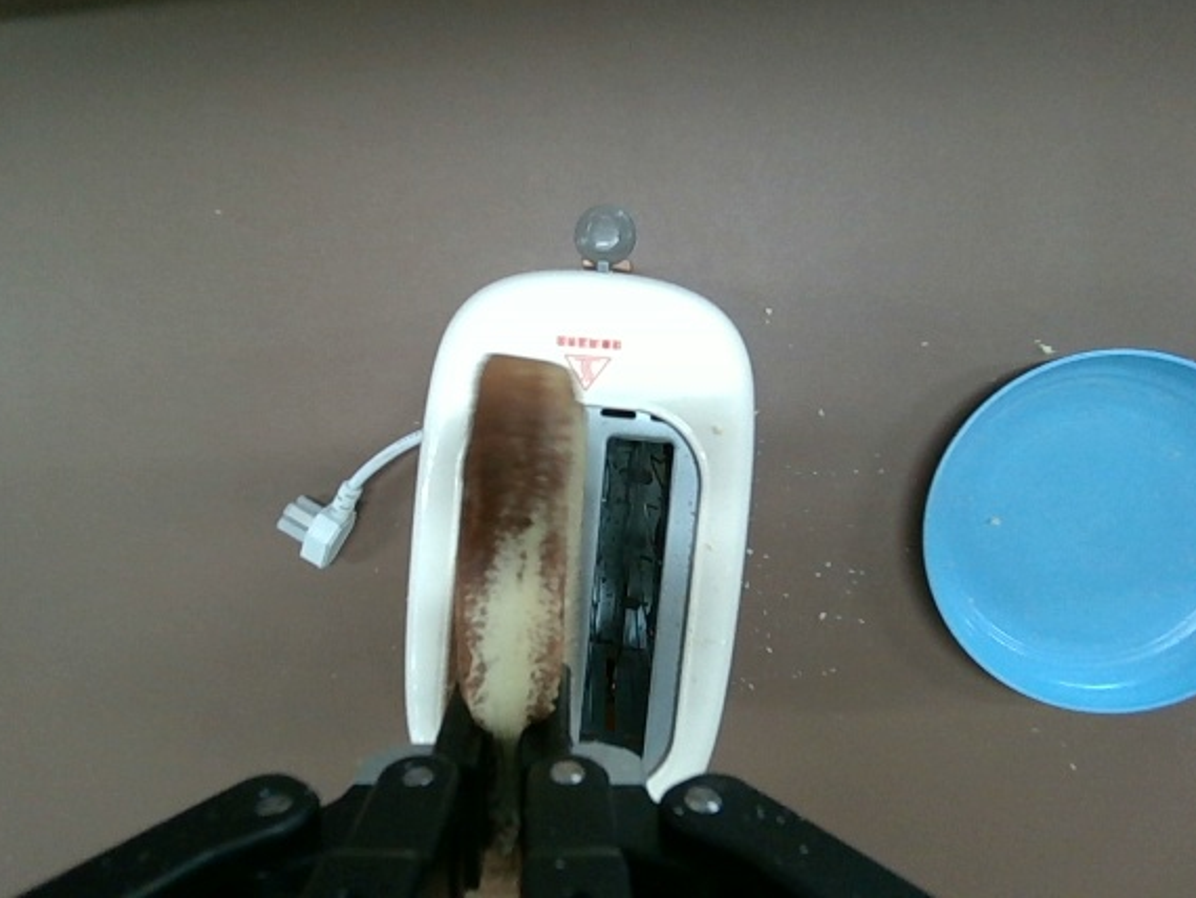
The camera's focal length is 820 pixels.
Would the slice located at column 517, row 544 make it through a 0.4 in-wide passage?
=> no
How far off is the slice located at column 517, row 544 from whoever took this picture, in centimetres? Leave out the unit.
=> 13.6
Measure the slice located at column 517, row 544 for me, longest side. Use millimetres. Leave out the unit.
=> 67
